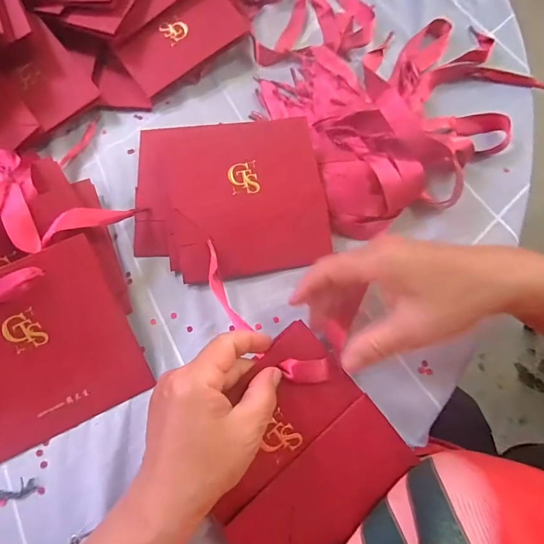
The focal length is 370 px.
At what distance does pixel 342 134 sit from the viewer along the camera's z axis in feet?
1.271

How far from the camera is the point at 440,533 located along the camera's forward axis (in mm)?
233

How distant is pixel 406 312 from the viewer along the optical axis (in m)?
0.250

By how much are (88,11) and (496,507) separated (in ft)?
1.811

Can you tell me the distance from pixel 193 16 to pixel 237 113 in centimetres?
12.1

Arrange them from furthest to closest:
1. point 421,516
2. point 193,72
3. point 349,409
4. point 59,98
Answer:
point 193,72
point 59,98
point 349,409
point 421,516

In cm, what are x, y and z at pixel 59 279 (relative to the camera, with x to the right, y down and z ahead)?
(-16.4, 0.6, 26.7)

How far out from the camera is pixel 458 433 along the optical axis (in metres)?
0.548

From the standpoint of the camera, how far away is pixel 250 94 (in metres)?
0.415

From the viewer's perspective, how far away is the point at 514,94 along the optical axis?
433 millimetres

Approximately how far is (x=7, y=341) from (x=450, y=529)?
0.317 metres

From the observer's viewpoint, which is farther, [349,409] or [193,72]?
[193,72]

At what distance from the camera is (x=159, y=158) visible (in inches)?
13.39

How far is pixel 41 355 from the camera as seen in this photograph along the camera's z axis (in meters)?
0.270

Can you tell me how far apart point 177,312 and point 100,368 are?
7.7 centimetres

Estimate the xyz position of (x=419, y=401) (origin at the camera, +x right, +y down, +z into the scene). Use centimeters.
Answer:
(11.7, 10.3, 31.9)

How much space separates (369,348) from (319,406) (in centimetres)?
6.2

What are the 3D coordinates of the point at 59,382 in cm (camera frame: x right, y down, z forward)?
(-16.9, 8.7, 27.9)

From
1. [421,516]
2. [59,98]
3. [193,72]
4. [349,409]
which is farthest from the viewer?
[193,72]

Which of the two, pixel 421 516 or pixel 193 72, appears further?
pixel 193 72

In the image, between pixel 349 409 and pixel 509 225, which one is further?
pixel 509 225

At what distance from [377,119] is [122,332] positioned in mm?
311

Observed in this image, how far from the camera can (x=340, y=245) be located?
35.6cm
